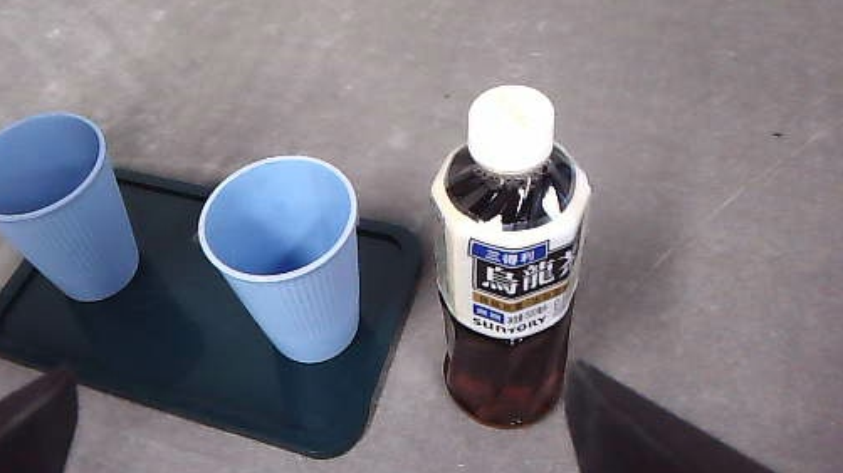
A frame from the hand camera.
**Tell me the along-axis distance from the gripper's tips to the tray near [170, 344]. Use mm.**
303mm

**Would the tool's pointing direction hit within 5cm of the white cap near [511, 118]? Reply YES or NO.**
NO

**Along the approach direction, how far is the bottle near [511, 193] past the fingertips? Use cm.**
16.2cm

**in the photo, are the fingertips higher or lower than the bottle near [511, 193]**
lower

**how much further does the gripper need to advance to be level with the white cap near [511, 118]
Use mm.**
161mm

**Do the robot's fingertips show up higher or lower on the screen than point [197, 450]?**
higher

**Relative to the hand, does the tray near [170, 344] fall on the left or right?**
left

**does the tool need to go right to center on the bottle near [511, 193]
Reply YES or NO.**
YES

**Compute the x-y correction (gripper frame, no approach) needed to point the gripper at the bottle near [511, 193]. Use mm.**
right 71mm, down 26mm

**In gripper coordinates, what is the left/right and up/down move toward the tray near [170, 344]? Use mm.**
left 93mm, down 177mm

